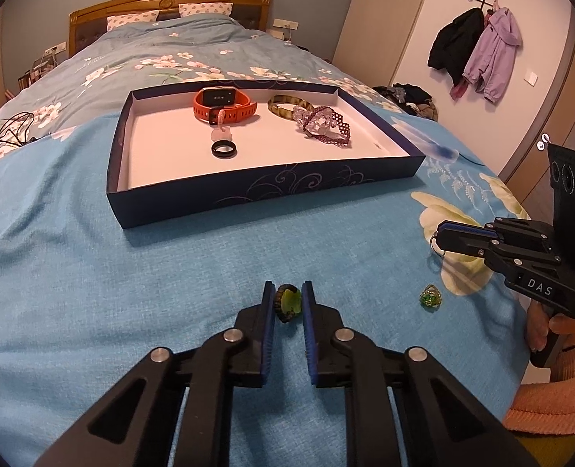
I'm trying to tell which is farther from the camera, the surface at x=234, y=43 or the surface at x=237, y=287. the surface at x=234, y=43
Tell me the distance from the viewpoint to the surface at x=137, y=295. 10.9 cm
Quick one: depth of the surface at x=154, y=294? 11.3 cm
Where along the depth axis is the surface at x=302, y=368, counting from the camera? 10.8 cm
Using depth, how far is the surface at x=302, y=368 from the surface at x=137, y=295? 9.6 cm
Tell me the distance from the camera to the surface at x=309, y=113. 24.9 cm
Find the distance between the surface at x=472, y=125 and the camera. 112.0 cm
